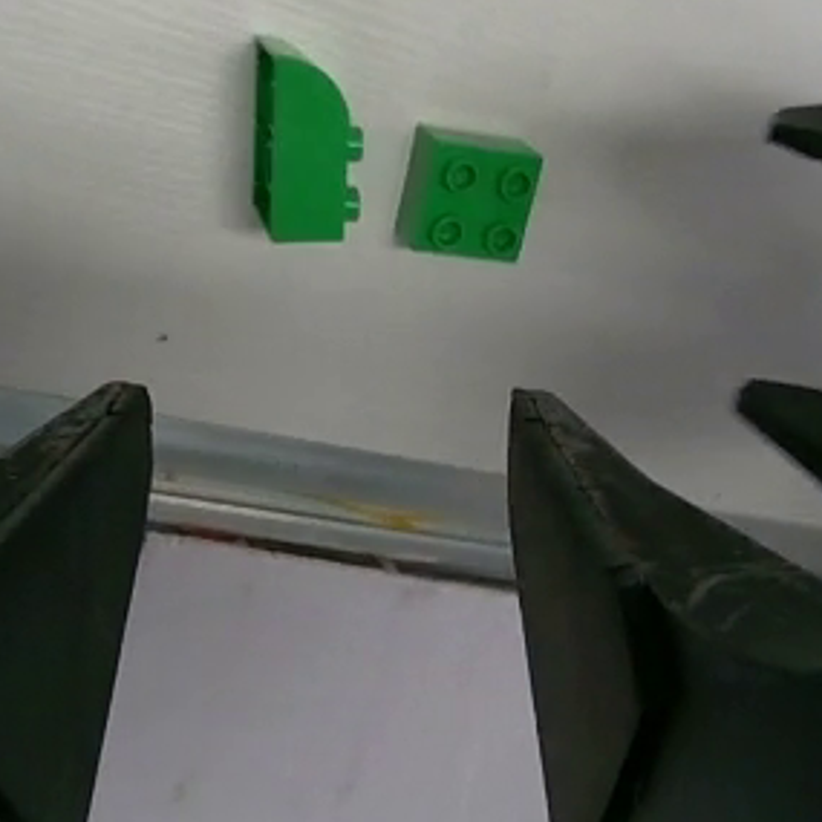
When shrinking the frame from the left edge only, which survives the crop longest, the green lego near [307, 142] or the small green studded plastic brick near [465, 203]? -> the small green studded plastic brick
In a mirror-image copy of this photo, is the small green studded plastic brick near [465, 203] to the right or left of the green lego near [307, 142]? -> left
